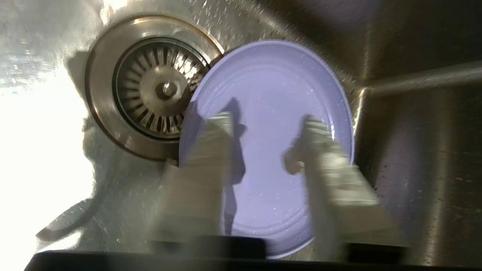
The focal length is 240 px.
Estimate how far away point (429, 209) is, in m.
0.24
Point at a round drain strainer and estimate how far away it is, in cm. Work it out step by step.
Position in the image: (150, 87)
Edges: (137, 128), (174, 40)
Span in the image = √((174 − 137)² + (128 − 40)²) = 95 px
True span ≈ 7.8 cm
Depth = focal length × true span / span in the image = 240 × 7.8 / 95 = 19.7 cm
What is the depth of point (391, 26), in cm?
23.0
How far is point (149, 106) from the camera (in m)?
0.19
